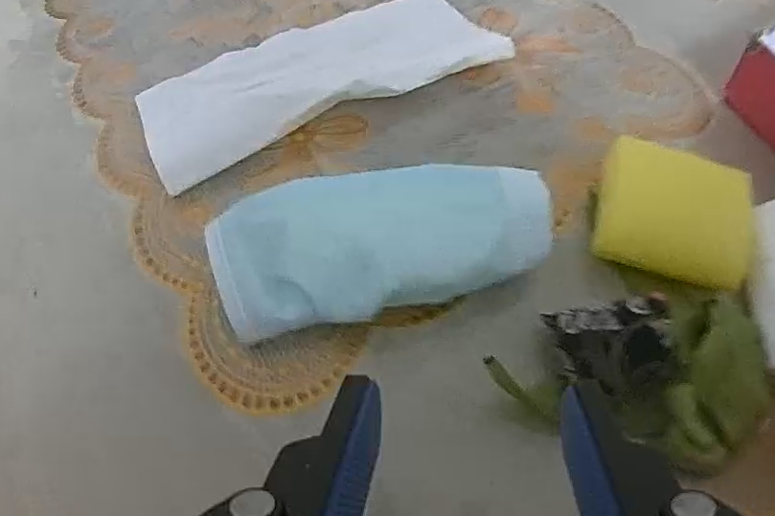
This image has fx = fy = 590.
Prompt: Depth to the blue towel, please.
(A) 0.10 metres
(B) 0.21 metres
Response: B

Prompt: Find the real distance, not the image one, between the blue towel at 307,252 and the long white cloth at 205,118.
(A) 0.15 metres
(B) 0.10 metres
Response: B

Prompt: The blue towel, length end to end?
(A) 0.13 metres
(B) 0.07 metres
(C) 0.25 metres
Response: A

